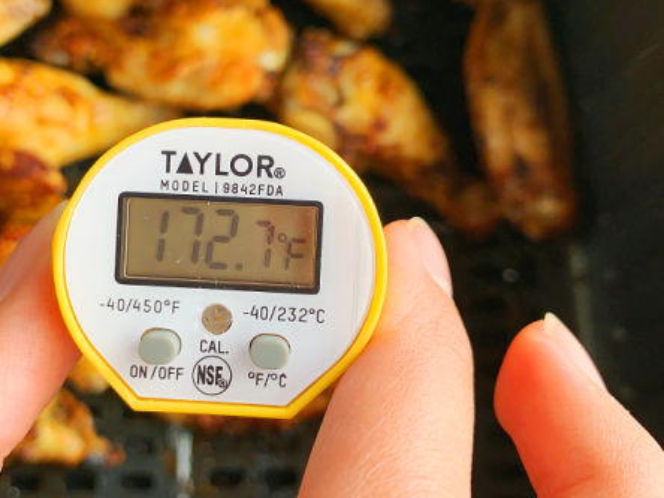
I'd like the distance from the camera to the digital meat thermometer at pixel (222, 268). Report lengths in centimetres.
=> It's about 17.9 cm away.
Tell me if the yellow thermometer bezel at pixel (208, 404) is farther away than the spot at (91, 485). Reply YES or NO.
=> NO
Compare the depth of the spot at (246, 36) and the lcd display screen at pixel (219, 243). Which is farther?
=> The spot at (246, 36) is the farther one.
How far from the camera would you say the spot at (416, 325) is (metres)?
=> Close to 0.176 m.
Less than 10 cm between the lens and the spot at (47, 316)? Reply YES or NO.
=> NO
